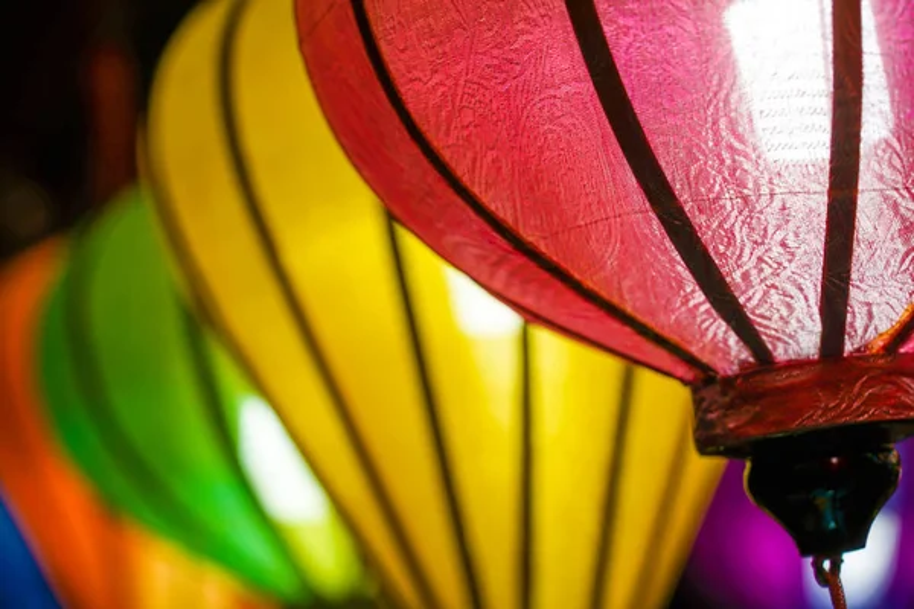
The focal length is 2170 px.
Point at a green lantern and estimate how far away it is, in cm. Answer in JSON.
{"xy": [180, 419], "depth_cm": 124.2}
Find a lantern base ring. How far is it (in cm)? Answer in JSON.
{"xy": [823, 487], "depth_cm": 85.8}
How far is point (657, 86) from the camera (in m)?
0.82
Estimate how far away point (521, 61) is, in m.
0.84
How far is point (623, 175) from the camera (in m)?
0.84
